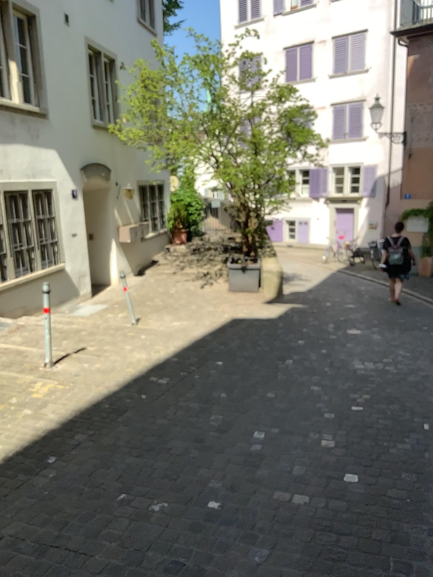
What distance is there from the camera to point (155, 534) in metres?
2.42

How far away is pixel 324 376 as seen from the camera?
480 centimetres

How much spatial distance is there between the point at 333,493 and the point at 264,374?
2.18 metres

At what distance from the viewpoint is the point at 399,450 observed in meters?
3.23

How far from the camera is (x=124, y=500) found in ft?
8.92

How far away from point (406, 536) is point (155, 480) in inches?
55.1

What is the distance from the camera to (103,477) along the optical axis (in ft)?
9.72

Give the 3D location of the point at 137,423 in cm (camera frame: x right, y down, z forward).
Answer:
(-61, 105, 372)

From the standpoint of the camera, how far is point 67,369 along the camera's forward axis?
4910mm

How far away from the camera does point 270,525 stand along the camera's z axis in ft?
8.09

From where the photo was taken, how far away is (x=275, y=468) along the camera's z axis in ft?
9.91

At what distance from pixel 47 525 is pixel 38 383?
216 cm

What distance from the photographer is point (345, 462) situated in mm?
3088

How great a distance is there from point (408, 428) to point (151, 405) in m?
2.01

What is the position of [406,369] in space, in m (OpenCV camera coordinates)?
(1.89, 0.83, 4.90)

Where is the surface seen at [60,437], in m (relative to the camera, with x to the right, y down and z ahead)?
(-1.12, 1.08, 3.49)
